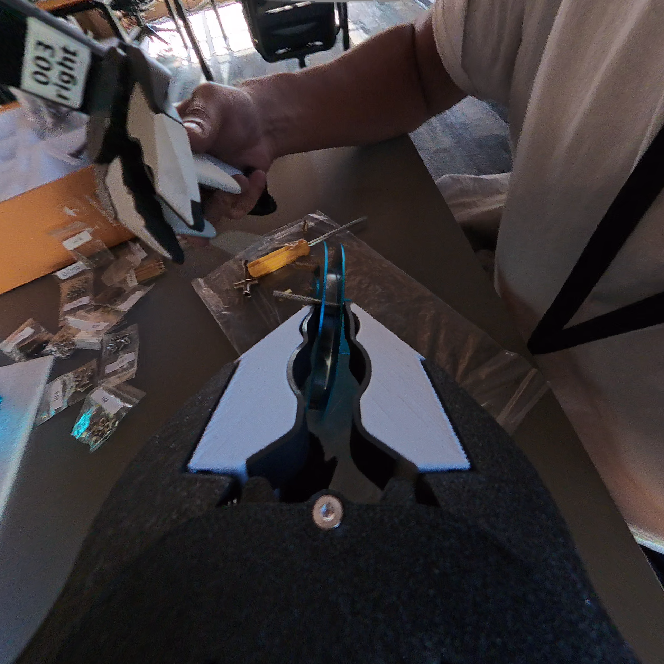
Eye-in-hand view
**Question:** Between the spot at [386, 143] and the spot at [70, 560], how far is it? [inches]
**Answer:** Approximately 21.2 inches

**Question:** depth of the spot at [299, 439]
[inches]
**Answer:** Approximately 2.8 inches

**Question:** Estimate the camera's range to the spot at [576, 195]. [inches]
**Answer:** Approximately 7.3 inches

